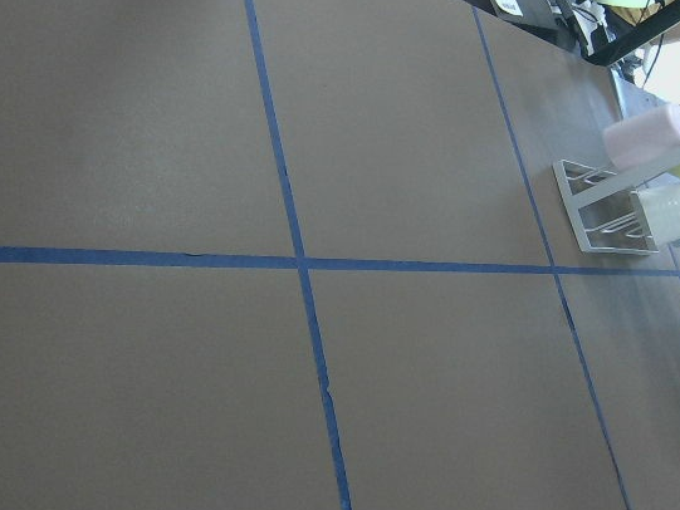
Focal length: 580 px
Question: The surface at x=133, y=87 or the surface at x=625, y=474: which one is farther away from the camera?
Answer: The surface at x=625, y=474.

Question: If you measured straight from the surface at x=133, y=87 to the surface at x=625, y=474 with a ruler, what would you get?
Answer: About 65.6 centimeters.

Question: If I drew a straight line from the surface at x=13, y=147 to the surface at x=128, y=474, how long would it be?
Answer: About 21.1 centimeters.

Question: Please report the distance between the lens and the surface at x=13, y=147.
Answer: About 35.5 centimeters.

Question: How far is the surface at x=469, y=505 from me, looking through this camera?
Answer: About 50.0 centimeters.

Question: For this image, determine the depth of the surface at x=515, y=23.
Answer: About 101.6 centimeters.

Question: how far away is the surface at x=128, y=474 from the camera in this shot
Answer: About 33.3 centimeters.

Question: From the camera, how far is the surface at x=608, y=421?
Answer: About 69.2 centimeters.

